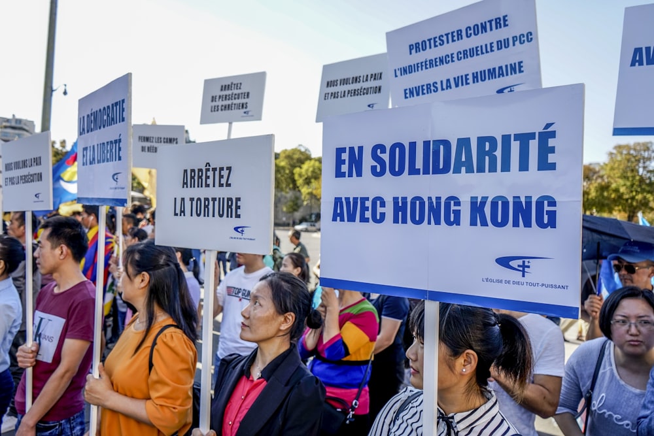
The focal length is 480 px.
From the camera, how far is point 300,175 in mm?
64812

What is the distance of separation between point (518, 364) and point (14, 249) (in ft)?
11.1

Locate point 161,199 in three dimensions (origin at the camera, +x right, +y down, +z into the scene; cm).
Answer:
(-91, -10, 264)

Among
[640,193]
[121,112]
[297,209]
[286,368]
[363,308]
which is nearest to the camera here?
[286,368]

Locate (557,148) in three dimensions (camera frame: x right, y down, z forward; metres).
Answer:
(0.68, -0.20, 1.40)

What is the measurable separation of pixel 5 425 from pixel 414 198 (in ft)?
15.1

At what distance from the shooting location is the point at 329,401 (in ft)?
10.1

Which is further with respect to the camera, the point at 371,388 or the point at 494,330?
the point at 371,388

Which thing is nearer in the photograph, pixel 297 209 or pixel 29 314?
pixel 29 314

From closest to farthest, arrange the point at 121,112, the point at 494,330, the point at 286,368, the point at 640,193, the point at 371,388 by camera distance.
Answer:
the point at 494,330 < the point at 286,368 < the point at 121,112 < the point at 371,388 < the point at 640,193

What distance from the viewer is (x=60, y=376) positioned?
2.68m

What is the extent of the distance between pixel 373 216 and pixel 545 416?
5.15ft

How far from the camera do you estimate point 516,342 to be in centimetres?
191

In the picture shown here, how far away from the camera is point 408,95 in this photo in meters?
3.85

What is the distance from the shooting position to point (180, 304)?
2.52 m

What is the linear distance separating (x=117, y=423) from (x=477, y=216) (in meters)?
1.98

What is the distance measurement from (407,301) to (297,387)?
2.19 meters

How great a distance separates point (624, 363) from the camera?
2.46m

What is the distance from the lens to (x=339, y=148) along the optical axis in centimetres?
191

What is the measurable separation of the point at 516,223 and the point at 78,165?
2.98 meters

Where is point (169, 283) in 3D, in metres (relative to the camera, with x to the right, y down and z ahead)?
(-0.83, 0.34, 2.52)

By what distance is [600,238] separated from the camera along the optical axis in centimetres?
373
